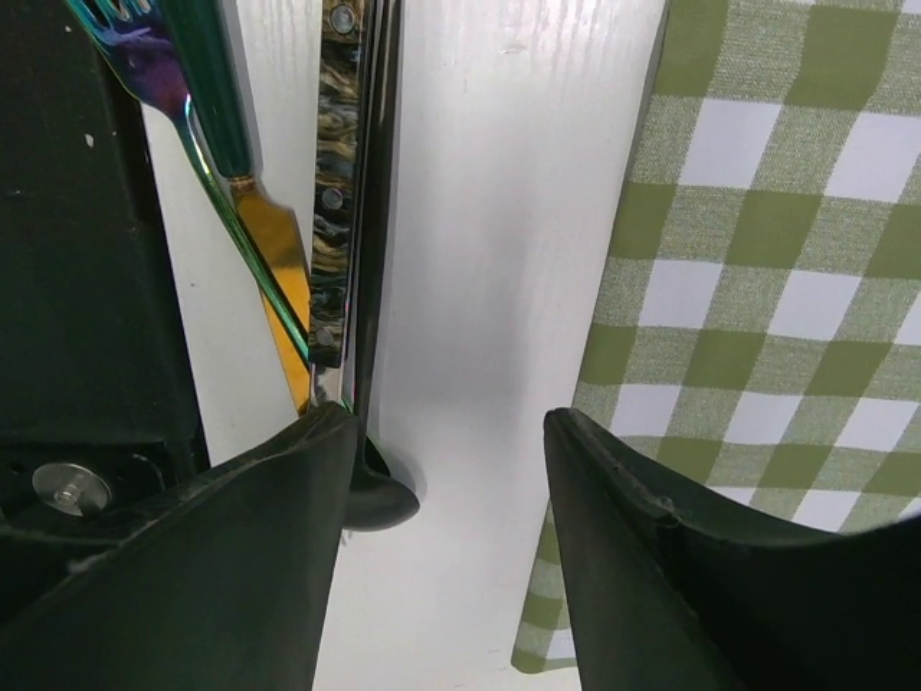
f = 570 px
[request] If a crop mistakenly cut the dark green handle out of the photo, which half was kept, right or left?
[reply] right
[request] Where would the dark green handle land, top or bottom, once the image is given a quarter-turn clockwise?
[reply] top
